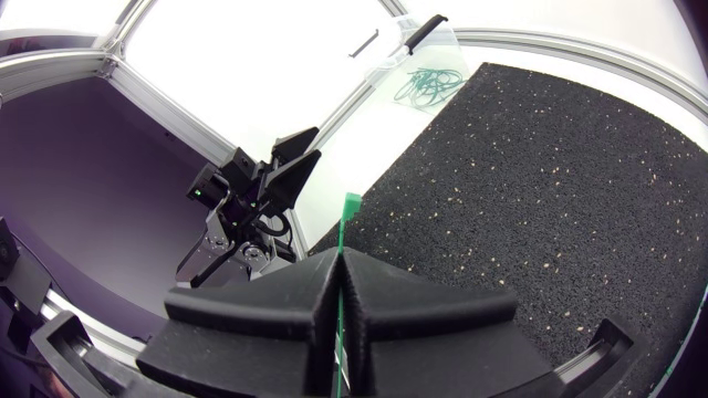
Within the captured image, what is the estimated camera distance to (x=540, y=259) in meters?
0.217

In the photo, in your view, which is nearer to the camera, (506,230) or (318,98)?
(506,230)

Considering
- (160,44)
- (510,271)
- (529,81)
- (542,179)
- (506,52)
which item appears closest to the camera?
(510,271)

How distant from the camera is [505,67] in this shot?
1.323 feet

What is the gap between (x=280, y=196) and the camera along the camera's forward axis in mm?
318

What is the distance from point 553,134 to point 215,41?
0.828 meters

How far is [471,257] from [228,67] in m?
0.754

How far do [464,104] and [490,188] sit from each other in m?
0.209

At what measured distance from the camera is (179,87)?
0.598 metres

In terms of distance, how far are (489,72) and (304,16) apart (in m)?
0.546

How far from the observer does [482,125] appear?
38.2cm

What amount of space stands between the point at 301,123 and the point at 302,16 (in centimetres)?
35.1

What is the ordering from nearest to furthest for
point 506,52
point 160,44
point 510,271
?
point 510,271
point 506,52
point 160,44

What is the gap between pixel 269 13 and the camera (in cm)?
59.3

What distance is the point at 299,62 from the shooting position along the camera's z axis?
695mm

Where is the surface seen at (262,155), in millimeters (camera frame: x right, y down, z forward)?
(-264, -102, 790)

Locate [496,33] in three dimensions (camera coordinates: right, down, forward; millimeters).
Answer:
(369, -370, 442)

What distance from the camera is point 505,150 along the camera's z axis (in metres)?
0.327

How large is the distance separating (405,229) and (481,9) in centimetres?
57.1

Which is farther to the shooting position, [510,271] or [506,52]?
[506,52]

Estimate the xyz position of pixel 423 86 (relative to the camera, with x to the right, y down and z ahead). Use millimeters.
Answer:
(196, -247, 567)

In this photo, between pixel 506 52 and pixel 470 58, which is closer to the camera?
pixel 506 52

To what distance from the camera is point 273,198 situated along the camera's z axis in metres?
0.316
